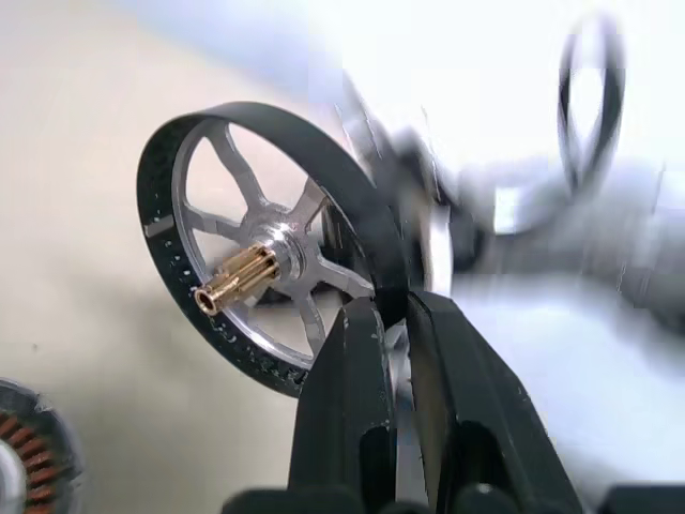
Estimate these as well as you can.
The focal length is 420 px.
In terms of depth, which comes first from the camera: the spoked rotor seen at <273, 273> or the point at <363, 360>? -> The point at <363, 360>.
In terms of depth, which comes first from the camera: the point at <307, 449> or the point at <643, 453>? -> The point at <307, 449>.
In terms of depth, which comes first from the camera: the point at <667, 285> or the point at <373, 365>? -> The point at <373, 365>.
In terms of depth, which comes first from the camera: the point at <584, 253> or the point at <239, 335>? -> The point at <239, 335>.
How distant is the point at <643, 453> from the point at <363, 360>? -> 0.223 m.
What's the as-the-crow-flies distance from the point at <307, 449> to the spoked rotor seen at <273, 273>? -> 0.061 m.
